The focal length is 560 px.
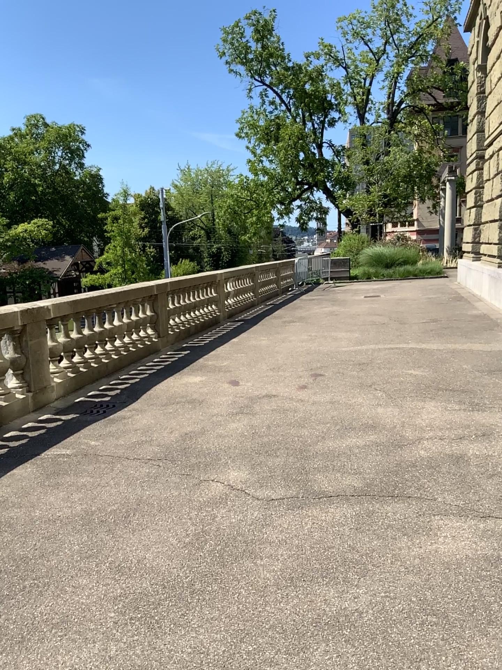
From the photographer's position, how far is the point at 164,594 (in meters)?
2.46

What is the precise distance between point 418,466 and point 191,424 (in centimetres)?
212

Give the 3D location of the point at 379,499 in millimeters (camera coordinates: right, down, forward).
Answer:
(742, 988, 3195)

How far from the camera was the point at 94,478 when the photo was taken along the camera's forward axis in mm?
3760

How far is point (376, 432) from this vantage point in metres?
4.33

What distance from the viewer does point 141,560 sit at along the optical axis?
2738mm

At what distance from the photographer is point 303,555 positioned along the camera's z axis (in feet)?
8.84

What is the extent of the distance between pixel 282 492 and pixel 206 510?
488mm

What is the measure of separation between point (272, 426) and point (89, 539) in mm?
2050

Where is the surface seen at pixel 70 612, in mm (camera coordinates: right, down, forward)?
(-765, 1214, 2375)

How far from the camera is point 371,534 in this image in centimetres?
284

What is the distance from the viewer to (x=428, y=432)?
4215mm

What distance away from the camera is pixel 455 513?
117 inches

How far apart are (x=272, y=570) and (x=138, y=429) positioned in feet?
8.59

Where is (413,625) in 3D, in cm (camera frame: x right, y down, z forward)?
(63, 115, 215)

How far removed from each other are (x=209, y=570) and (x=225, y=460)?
1384 millimetres

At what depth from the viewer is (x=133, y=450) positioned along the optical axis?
14.2 feet
